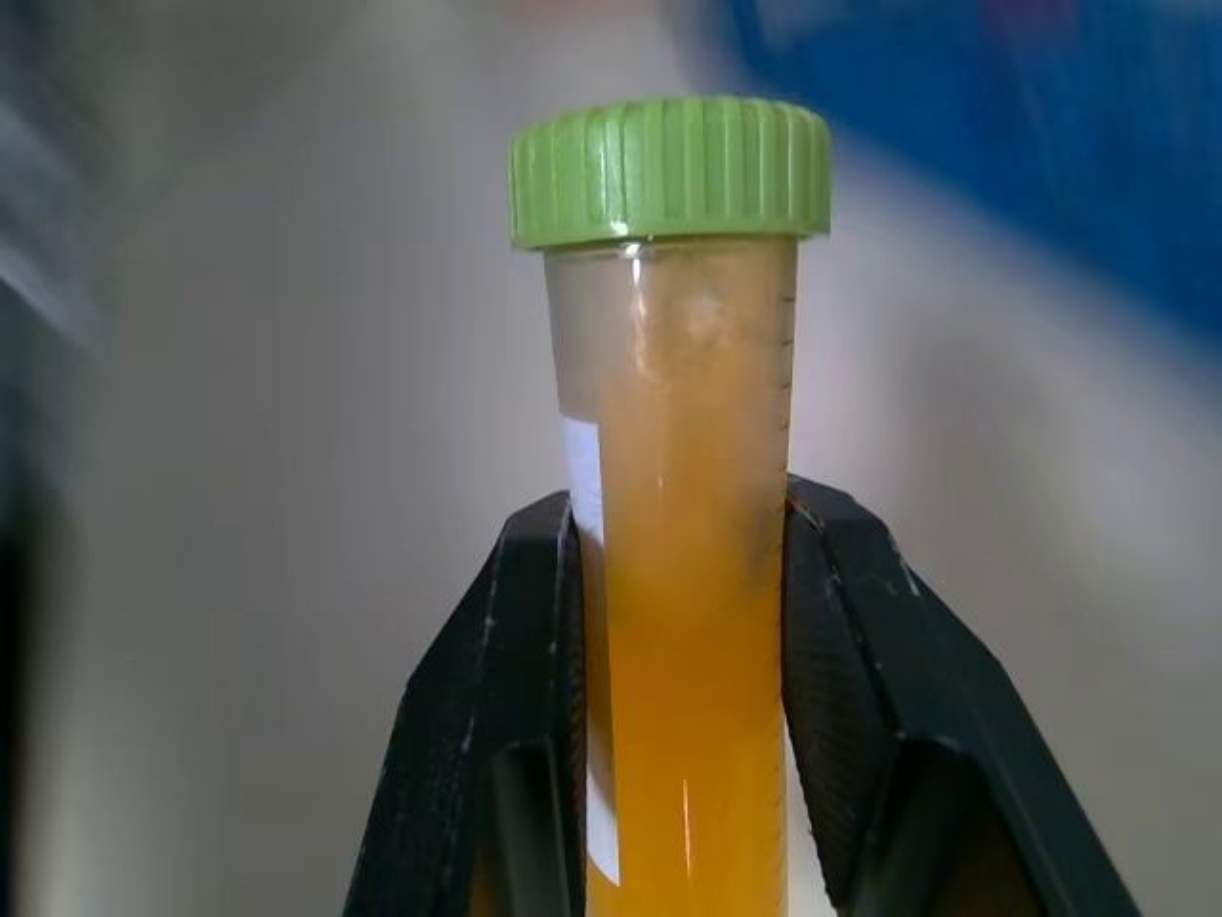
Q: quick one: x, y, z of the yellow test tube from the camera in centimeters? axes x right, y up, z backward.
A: (0.6, 2.2, -6.8)
